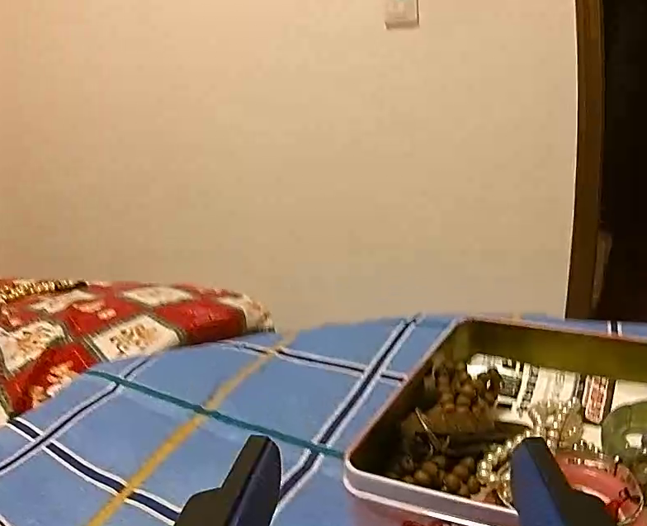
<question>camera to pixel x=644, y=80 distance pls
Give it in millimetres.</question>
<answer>The depth is 2286 mm.</answer>
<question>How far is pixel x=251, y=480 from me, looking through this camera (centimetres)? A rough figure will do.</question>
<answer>That's 9 cm.</answer>
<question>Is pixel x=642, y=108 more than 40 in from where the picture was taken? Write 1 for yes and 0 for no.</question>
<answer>1</answer>
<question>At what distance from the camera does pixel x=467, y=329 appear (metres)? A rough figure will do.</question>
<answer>Depth: 0.30 m.</answer>
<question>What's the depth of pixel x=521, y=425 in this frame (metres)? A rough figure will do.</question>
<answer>About 0.24 m.</answer>
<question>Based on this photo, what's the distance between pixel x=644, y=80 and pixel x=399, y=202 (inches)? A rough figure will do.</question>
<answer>My estimate is 79 in.</answer>
